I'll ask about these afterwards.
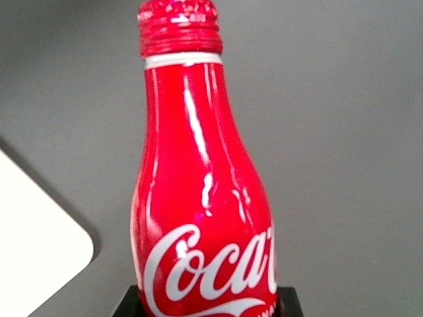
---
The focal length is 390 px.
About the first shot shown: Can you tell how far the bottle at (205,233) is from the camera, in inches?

Approx. 4.6 inches.

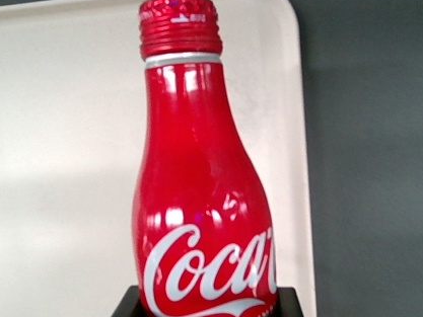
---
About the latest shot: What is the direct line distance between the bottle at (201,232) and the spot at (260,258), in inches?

Approx. 0.9 inches.

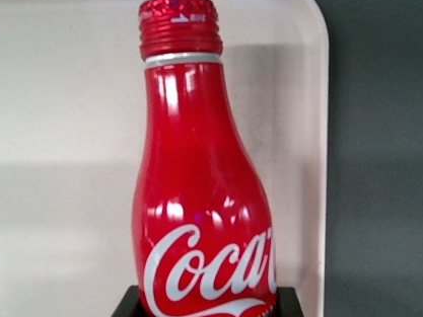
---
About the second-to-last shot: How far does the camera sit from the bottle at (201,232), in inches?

Approx. 4.5 inches.

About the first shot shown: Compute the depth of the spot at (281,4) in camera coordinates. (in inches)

Approx. 18.8 inches.

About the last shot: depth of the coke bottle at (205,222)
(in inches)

Approx. 4.5 inches.

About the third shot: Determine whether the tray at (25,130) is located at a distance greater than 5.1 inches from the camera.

Yes.

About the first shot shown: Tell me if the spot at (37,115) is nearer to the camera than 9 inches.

No.

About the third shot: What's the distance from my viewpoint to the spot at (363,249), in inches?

Approx. 7.3 inches.

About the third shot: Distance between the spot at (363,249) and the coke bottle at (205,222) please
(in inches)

Approx. 4.2 inches.

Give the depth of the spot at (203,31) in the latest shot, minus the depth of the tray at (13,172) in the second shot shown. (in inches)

-6.5 inches.

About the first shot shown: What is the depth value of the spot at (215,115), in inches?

Approx. 4.9 inches.

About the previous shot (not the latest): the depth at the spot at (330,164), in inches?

Approx. 10.2 inches.

